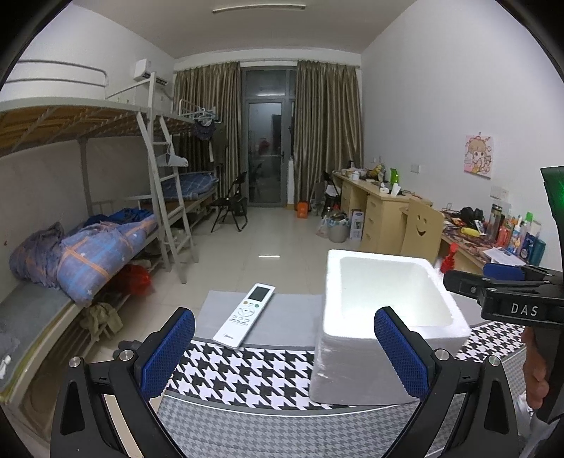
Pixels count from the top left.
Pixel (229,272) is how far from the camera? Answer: 1952 mm
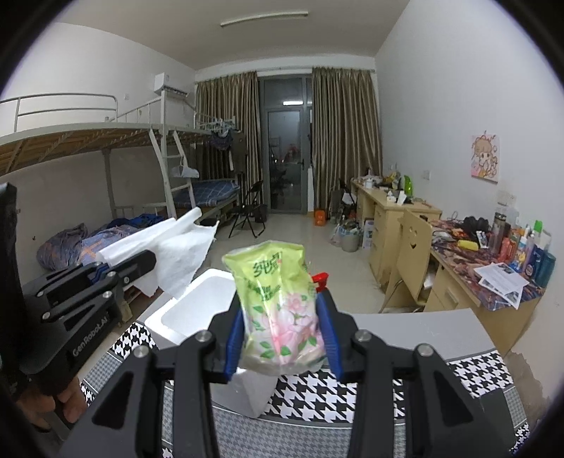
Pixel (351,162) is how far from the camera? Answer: 3370 mm
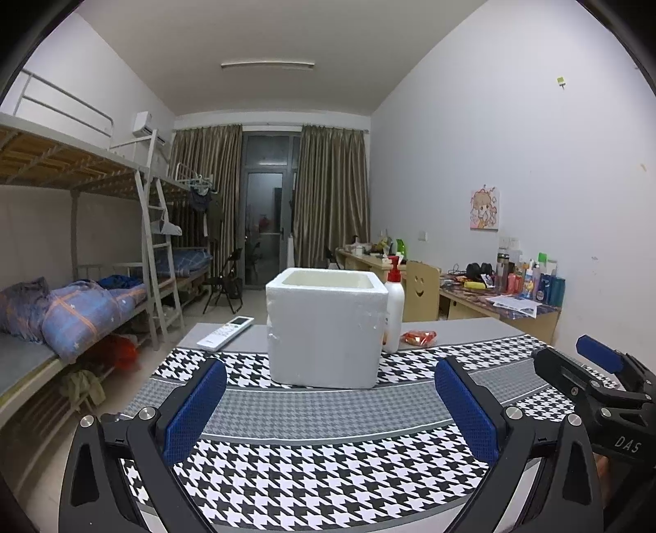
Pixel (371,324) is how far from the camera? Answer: 349 mm
